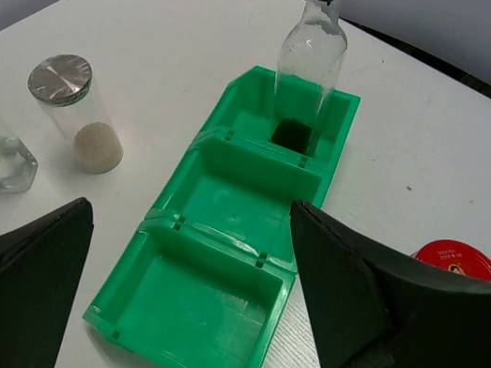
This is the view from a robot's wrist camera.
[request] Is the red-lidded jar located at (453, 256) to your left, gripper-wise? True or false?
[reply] false
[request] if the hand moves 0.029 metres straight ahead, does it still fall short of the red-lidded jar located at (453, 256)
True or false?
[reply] true
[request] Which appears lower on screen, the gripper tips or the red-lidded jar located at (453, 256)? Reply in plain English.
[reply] In the image, the red-lidded jar located at (453, 256) appears lower than the gripper tips.
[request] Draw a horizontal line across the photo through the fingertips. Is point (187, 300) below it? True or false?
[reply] True.
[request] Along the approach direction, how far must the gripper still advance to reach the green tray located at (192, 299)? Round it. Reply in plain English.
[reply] Moving straight along its axis, the tool tip reaches the level of the green tray located at (192, 299) after 0.06 metres.
